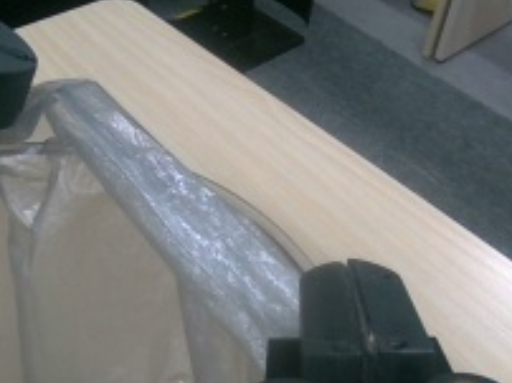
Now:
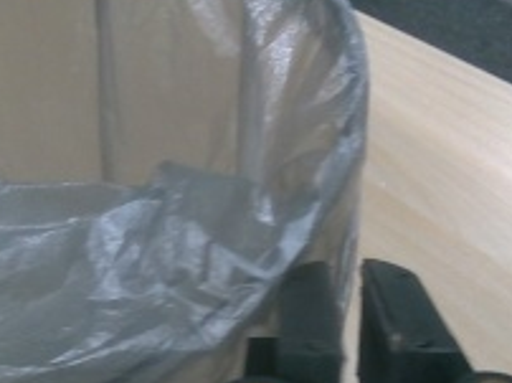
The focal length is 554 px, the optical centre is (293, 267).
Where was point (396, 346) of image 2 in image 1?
on the gripper
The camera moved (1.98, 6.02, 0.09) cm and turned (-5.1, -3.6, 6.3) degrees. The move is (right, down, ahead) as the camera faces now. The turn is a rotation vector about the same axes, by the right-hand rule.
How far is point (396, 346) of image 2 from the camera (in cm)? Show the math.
In image 1: it moves with the camera, so can't triangulate
Depth ≈ 7.5 cm
